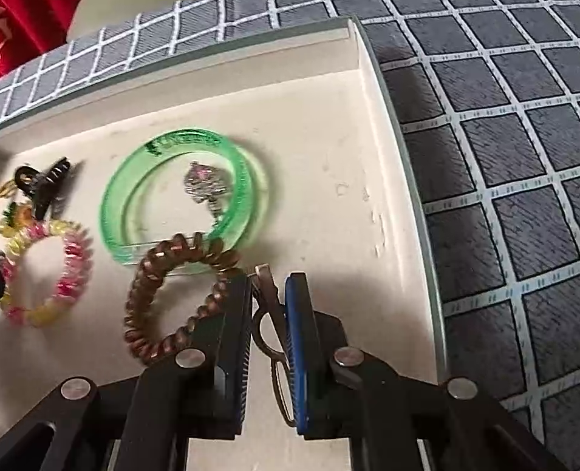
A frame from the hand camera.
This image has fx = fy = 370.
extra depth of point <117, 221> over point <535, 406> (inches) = 2.4
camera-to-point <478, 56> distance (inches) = 6.9
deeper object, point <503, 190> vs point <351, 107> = point <351, 107>
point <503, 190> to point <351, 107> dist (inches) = 3.3
